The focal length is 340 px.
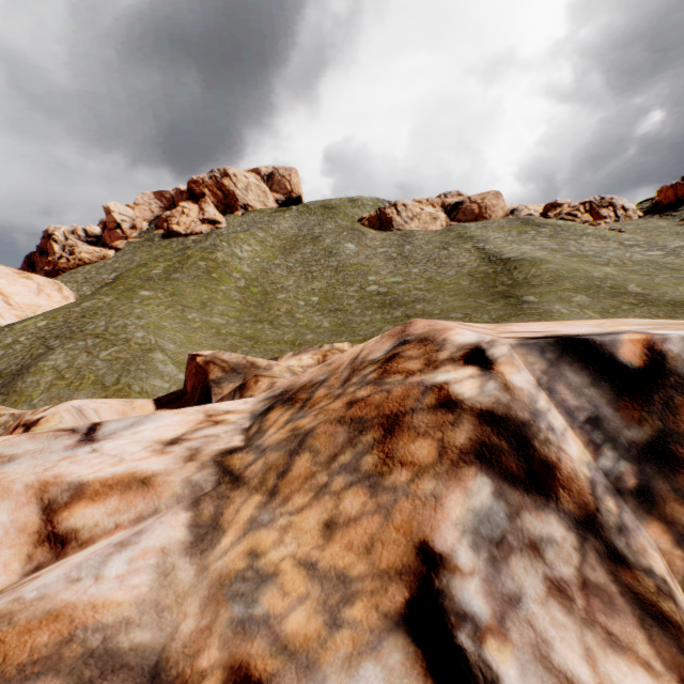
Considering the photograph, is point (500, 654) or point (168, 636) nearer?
point (500, 654)

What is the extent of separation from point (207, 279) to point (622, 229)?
4915 centimetres

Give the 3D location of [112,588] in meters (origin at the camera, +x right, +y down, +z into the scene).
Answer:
(-1.62, 1.74, 2.42)

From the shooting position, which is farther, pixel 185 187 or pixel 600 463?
pixel 185 187

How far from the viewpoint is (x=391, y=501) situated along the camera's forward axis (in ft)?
7.90

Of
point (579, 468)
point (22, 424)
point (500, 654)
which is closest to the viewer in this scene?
point (500, 654)

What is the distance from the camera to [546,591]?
6.58ft

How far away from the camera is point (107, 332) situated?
21.2 m

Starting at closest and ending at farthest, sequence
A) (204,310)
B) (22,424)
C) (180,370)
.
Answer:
(22,424) < (180,370) < (204,310)

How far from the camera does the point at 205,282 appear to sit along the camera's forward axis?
3362cm

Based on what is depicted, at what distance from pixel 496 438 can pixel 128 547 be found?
2.96 meters

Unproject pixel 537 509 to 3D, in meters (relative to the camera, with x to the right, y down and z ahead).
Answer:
(1.34, 1.15, 2.34)

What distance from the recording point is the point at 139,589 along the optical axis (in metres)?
2.45

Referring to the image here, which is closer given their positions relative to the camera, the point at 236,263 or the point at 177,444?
the point at 177,444

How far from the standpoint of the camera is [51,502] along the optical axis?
126 inches

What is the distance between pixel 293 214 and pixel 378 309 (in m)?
53.1

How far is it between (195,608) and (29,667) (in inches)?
35.2

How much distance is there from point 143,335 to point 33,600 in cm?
2177

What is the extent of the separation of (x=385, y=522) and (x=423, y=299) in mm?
26380

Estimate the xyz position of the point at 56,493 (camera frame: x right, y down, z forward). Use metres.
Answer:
(-2.72, 1.44, 3.25)

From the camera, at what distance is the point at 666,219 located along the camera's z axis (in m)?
44.9

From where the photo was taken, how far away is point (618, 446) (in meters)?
2.85

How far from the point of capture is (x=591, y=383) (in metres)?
3.10
